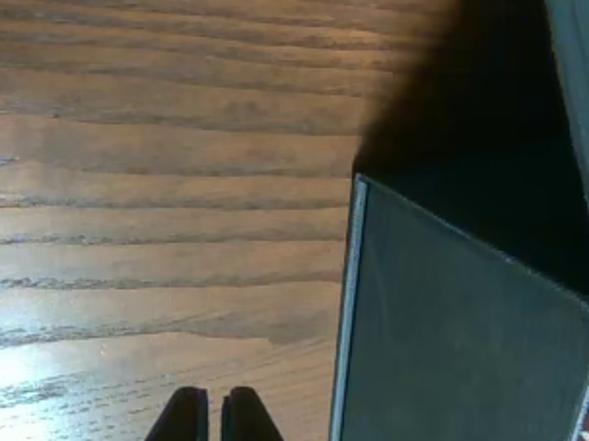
Query: How much distance separates the camera from pixel x=341, y=315 in millimeters? A rough figure will do.
Result: 213 mm
Query: Work out whether pixel x=574, y=212 or pixel x=502, y=98 is the more distant one.
Result: pixel x=502, y=98
Query: please estimate depth for pixel x=374, y=63
Use millimeters. A rough figure will do.
Result: 178 mm
Query: In this picture, how far from the camera is pixel x=442, y=51 in millimeters? A rough figure will do.
Result: 189 mm
Query: distance from camera to pixel x=156, y=311 in millimeters? A rough figure will do.
Result: 175 mm
Query: How far is pixel x=103, y=131 from me, looking through this camera in millimeters? A rough figure will do.
Result: 145 mm
Query: Please give distance of pixel x=574, y=212 from pixel x=374, y=63. Use millimeters. A rough figure will do.
Result: 64 mm
